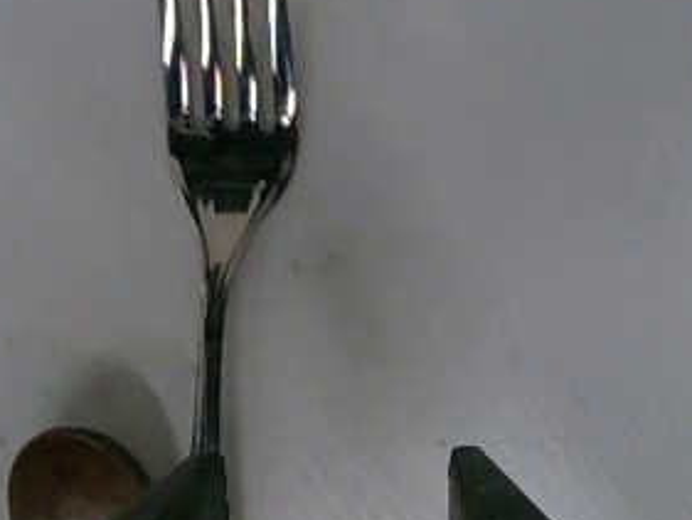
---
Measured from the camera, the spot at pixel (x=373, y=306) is 18.7 cm away.
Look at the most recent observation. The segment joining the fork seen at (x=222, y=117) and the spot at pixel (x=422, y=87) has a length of 3.8 cm.
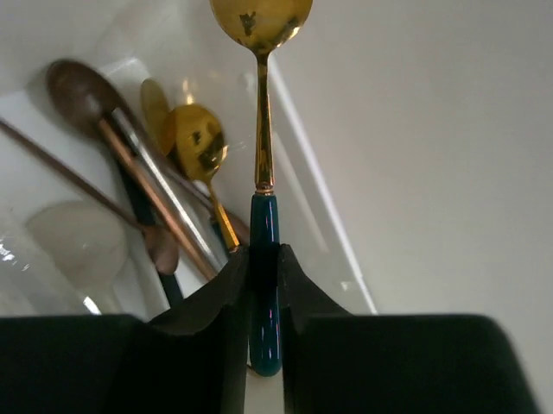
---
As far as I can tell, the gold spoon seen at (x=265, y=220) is 13.3 cm from the camera.
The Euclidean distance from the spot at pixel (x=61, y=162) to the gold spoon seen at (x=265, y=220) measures 12.1 cm.
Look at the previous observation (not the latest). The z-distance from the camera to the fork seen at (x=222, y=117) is 18.7 cm.
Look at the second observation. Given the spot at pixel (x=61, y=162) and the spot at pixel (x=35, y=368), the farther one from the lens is the spot at pixel (x=61, y=162).
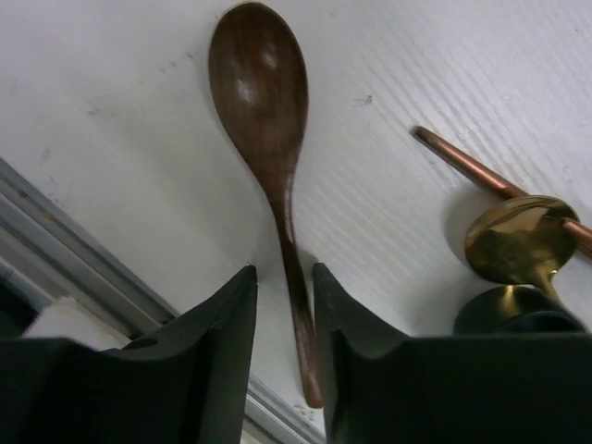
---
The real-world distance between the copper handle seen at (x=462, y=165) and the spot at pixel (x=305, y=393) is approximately 11.8 cm.
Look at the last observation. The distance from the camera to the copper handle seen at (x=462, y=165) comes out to 13.4 cm.
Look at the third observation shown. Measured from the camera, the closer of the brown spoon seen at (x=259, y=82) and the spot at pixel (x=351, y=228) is the brown spoon seen at (x=259, y=82).
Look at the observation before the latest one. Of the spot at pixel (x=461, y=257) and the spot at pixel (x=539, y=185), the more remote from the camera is the spot at pixel (x=461, y=257).
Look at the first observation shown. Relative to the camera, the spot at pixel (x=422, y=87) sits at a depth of 18.1 cm.
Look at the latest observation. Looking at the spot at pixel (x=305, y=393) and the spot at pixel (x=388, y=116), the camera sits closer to the spot at pixel (x=388, y=116).
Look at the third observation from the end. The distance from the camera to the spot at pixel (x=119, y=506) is 18.6 cm.
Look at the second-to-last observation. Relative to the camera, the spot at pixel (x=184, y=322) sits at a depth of 7.1 cm.
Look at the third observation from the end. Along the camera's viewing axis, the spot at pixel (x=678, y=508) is 17.9 cm out.
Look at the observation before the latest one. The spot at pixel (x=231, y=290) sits 9.4 cm from the camera.
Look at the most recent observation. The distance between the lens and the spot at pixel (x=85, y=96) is 13.3 cm.
